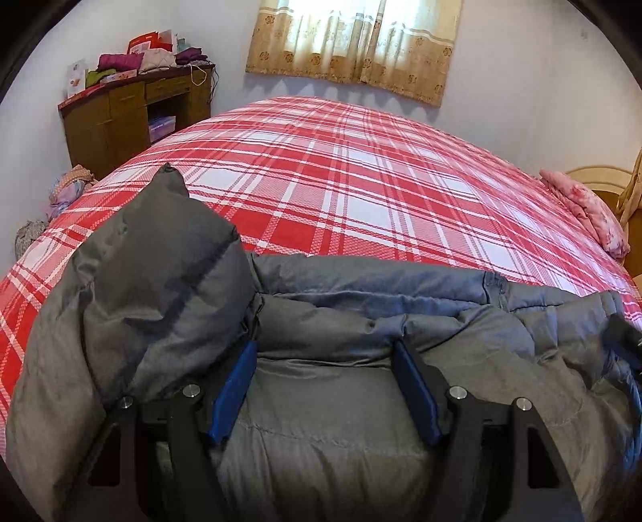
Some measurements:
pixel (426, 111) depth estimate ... 60.6 in
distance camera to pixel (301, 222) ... 8.1 in
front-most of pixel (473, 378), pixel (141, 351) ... pixel (141, 351)
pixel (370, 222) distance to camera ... 8.9 in
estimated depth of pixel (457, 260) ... 8.4 in
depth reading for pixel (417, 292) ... 4.9 in
